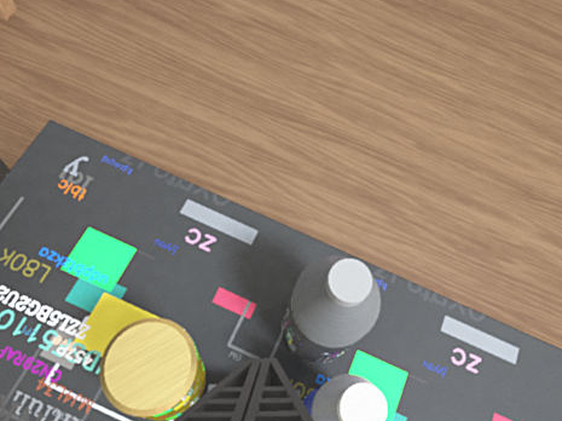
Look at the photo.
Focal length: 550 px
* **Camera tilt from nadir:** 22°
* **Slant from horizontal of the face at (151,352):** 0°
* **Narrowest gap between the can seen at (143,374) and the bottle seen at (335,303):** 7.6 cm
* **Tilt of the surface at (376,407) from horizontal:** 0°
